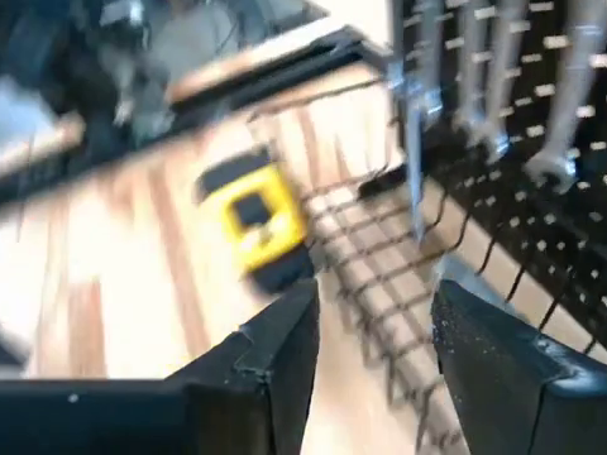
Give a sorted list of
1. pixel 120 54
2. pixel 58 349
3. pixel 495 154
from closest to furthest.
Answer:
pixel 495 154 < pixel 58 349 < pixel 120 54

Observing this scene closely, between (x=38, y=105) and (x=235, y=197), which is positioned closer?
(x=235, y=197)

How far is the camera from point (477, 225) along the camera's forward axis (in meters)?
0.327

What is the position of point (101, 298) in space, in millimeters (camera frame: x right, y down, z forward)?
(-193, 69, 409)

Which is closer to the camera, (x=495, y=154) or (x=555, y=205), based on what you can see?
(x=555, y=205)

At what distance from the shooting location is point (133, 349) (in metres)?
0.360

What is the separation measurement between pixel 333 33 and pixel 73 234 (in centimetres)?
46.5

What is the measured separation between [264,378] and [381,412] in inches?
9.46

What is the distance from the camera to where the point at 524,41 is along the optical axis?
7.93 inches

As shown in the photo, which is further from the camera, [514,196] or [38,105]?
[38,105]

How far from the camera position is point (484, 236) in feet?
1.046

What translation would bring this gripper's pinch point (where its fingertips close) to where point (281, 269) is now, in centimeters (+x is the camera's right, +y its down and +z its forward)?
(-3.3, 0.7, 14.6)

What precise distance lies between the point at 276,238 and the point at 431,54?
156 mm

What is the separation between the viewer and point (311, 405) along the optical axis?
28.8 cm

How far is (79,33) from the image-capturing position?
48.5 cm

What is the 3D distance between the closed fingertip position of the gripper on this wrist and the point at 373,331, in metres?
0.218

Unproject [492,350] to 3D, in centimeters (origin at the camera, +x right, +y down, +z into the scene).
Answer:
(3.4, 2.2, 7.0)

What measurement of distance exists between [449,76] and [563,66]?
0.281ft

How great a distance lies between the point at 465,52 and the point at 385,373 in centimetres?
21.9

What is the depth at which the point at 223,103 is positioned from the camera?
0.578 meters

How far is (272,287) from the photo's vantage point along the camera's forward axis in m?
0.262

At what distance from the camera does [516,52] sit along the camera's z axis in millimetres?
208

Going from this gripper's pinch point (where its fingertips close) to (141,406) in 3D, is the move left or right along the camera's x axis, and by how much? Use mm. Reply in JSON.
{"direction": "left", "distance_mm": 34}

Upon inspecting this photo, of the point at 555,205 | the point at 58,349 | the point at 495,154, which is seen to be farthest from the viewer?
the point at 58,349

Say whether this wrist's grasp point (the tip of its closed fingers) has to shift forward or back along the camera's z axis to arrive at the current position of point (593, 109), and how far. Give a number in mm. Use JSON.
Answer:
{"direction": "forward", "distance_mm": 72}

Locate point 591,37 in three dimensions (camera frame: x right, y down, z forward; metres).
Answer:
(0.122, -0.081, 0.164)

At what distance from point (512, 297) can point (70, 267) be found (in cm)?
43.0
